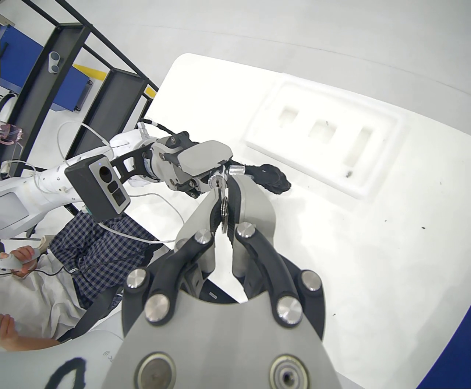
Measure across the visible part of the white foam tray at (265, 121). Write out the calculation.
Physical size ≈ 22.1 cm
Edges: (305, 173), (345, 91)
Apparent size = √((345 − 305)² + (173 − 91)²) = 91 px
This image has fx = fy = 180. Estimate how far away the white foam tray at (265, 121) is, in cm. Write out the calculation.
Depth = focal length × physical size / apparent size = 180 × 22.1 / 91 = 43.7 cm
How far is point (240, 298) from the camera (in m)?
0.438
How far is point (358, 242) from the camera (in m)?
0.378
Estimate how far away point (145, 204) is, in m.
0.568
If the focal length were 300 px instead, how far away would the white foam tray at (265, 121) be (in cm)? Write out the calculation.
Depth = focal length × physical size / apparent size = 300 × 22.1 / 91 = 72.9 cm
